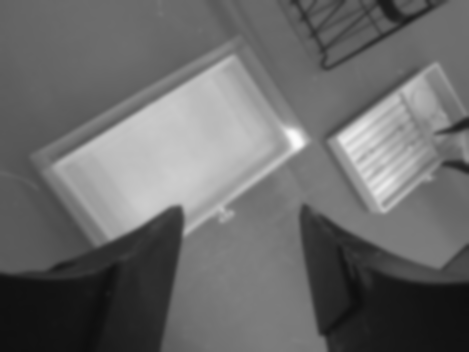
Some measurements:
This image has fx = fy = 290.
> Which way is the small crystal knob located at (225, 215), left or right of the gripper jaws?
left
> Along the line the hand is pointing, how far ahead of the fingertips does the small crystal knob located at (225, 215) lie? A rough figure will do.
10 cm from the fingertips.
